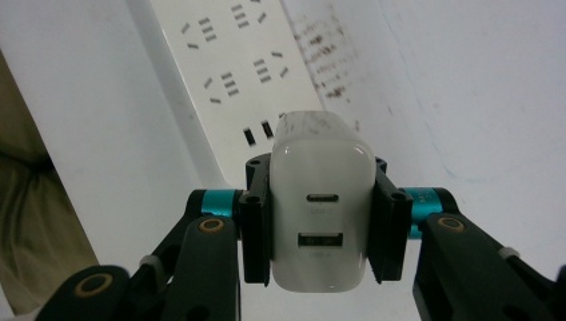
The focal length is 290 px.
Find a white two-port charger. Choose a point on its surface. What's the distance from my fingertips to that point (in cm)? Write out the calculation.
Where the fingertips would meet: at (305, 177), depth ≈ 11.2 cm
White two-port charger: at (323, 159), depth ≈ 8.0 cm
Forward = object depth − fingertip depth = 8.0 − 11.2 = -3.2 cm
Right of the fingertips ≈ 0.2 cm
Down from the fingertips ≈ -0.7 cm
Distance = √(forward² + right² + down²) = √((-3.2)² + 0.2² + (-0.7)²) = 3.3 cm
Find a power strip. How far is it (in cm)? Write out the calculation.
Pixel: (232, 48)
Opposite edges: (189, 96), (300, 53)
Span in pixels = √((300 − 189)² + (96 − 53)²) = 119 px
Real span ≈ 8.5 cm
Distance = focal length × real span / span in pixels = 290 × 8.5 / 119 = 20.7 cm
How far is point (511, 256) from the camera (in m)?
0.064
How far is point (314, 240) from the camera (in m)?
0.087
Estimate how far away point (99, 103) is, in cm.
23.6
